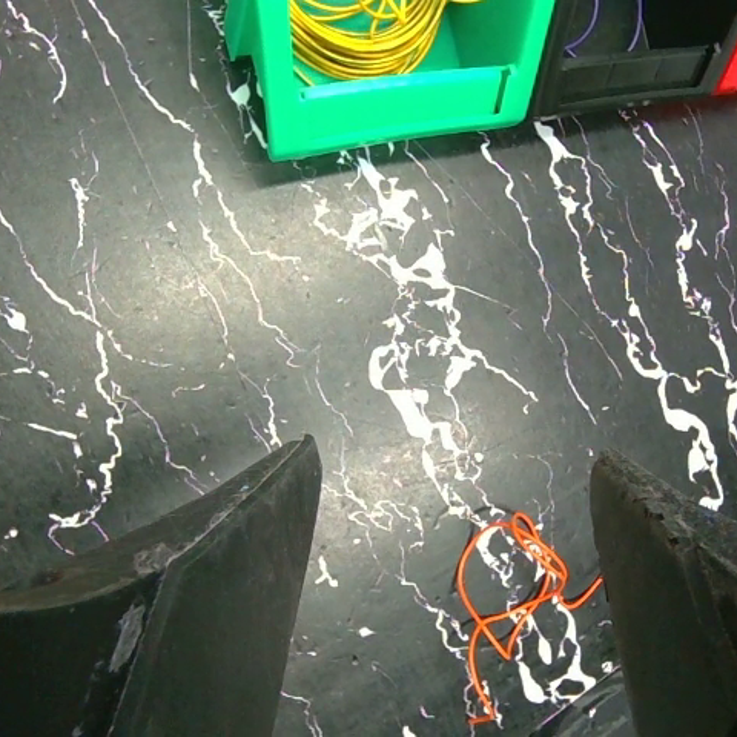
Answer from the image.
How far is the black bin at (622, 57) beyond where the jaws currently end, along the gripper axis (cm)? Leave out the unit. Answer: 23.6
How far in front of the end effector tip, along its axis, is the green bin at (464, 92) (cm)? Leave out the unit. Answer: 19.4
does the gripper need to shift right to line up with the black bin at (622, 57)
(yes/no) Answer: Yes.
